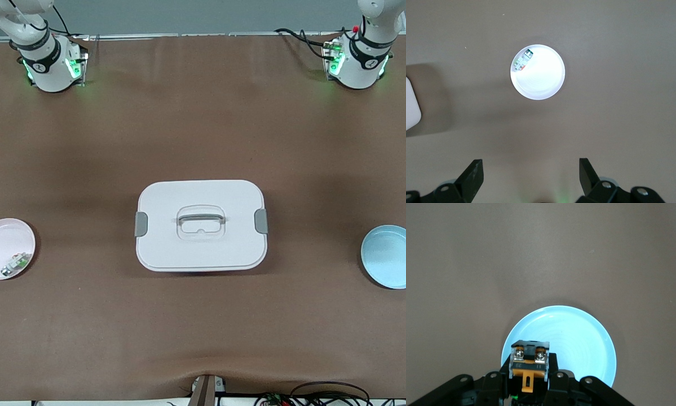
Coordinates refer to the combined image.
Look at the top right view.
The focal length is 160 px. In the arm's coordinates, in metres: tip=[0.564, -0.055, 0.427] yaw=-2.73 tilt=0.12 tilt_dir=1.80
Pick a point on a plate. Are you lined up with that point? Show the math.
Plate: pixel (543, 78)
Going straight down, the gripper lands at: (540, 90)
Gap right in the image ~ 0.012 m
Gap up in the image ~ 0.040 m
Image right, in the arm's axes = (cos(yaw), sin(yaw)) = (cos(-2.73), sin(-2.73)) = (-0.916, -0.400)
Image up, in the arm's axes = (-sin(yaw), cos(yaw)) = (0.400, -0.916)
Move = gap right * image right + gap up * image up = 0.012 * (-0.916, -0.400) + 0.040 * (0.400, -0.916) = (0.005, -0.041) m
New position = tip + move = (0.564, -0.055) + (0.005, -0.041) = (0.569, -0.096) m
Distance to move = sqrt(0.005**2 + (-0.041)**2) = 0.041 m
Lined up (within 0.02 m)? 0.041 >= 0.02, so no
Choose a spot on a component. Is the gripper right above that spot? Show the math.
Component: pixel (523, 59)
Going straight down, the gripper lands at: (540, 90)
Gap right in the image ~ -0.051 m
Gap up in the image ~ 0.107 m
Image right, in the arm's axes = (cos(yaw), sin(yaw)) = (cos(-2.73), sin(-2.73)) = (-0.916, -0.400)
Image up, in the arm's axes = (-sin(yaw), cos(yaw)) = (0.400, -0.916)
Move = gap right * image right + gap up * image up = -0.051 * (-0.916, -0.400) + 0.107 * (0.400, -0.916) = (0.090, -0.078) m
New position = tip + move = (0.564, -0.055) + (0.090, -0.078) = (0.654, -0.133) m
Distance to move = sqrt(0.090**2 + (-0.078)**2) = 0.119 m
Lined up (within 0.02 m)? 0.119 >= 0.02, so no
